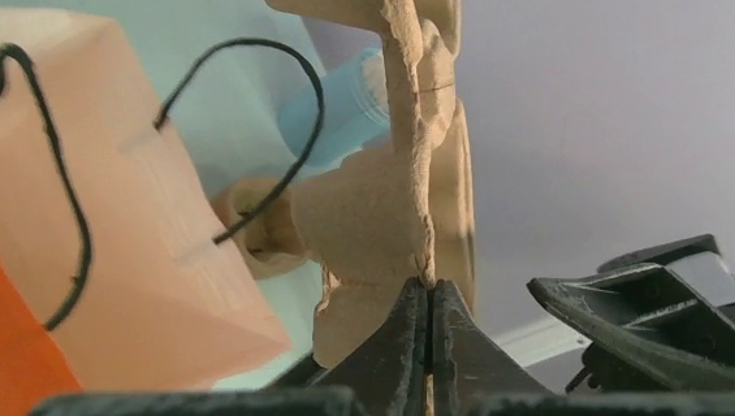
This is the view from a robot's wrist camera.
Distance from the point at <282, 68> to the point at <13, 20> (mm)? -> About 568 mm.
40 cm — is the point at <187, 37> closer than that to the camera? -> No.
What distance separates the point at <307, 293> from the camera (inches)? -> About 28 in.
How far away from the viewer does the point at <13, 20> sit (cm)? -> About 29 cm.
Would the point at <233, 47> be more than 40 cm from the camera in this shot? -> Yes.
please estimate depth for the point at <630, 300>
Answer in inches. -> About 8 in.
